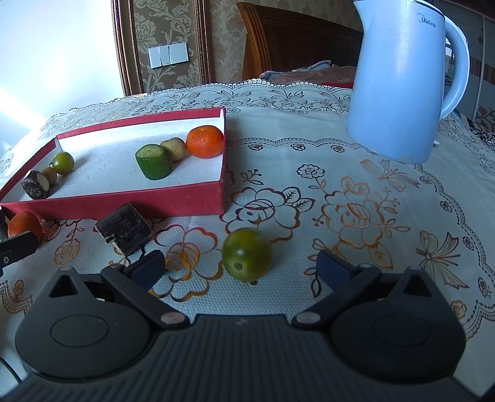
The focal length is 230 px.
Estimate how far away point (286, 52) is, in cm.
109.5
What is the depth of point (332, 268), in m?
0.10
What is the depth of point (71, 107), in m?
0.69
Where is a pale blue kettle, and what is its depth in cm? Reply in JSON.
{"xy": [399, 80], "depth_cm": 21.0}
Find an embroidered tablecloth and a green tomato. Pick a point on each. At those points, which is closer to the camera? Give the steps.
Embroidered tablecloth: at (355, 198), depth ≈ 19.9 cm
Green tomato: at (246, 254), depth ≈ 12.9 cm
Comparison: 12.9 < 19.9
Closer to the camera: green tomato
